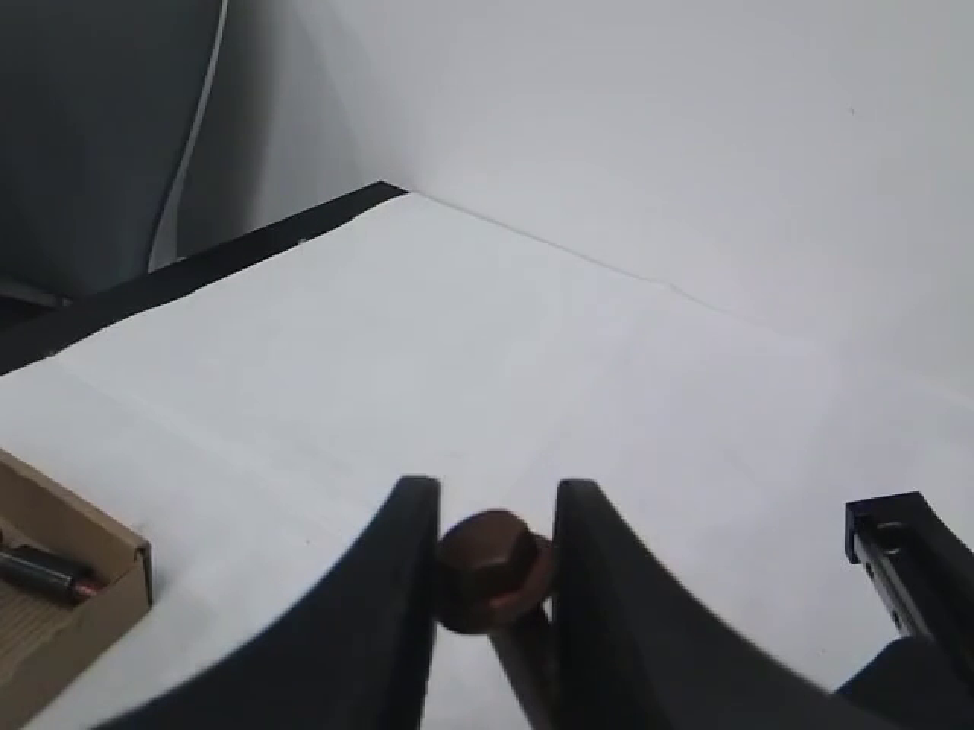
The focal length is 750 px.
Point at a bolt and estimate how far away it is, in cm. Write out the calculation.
Location: (487, 575)
Opposite edges: (440, 620), (548, 619)
Apparent span = sqrt((548 - 440)**2 + (620 - 619)**2) = 108 px
True span ~ 1.6 cm
Depth = focal length * true span / apparent span = 750 * 1.6 / 108 = 11.1 cm
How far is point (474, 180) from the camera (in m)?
0.721
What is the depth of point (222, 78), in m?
0.848
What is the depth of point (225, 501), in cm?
39.5
